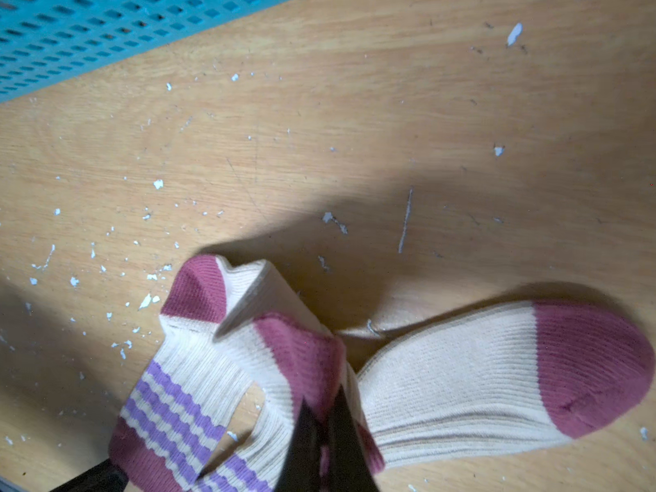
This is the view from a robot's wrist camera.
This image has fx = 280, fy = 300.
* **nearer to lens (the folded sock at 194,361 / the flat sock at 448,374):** The flat sock
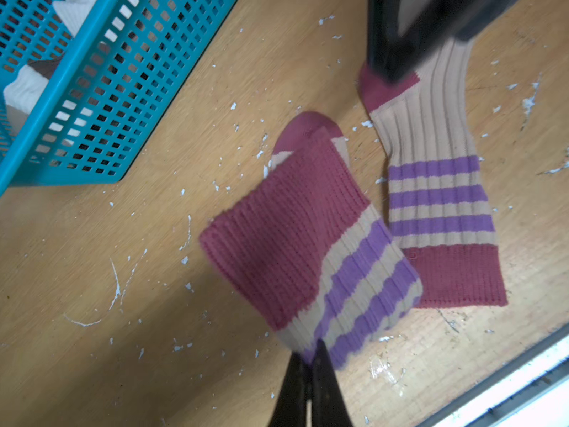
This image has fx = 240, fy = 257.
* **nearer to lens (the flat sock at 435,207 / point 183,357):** The flat sock at 435,207
